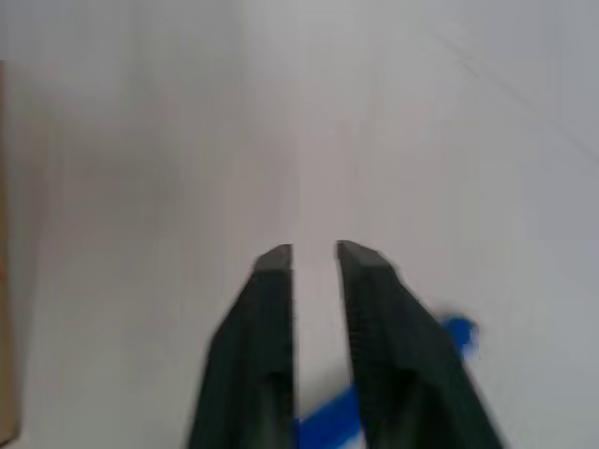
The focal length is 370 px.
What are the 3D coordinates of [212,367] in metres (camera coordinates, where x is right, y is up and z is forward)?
(-0.014, -0.024, 0.063)

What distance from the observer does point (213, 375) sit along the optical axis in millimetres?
61

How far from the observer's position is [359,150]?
184 mm

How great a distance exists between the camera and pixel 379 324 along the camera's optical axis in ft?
0.21

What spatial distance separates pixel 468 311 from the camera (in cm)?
15.9

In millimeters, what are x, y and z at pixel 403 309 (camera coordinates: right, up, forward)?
(20, -16, 67)

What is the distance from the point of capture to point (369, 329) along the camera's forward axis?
6.7 cm

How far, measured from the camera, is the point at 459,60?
21.0 cm

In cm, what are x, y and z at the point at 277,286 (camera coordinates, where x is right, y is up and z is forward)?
(-0.3, -1.3, 7.3)

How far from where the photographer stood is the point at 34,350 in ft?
0.47

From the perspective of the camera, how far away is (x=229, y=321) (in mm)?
67

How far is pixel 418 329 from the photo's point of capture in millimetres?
63
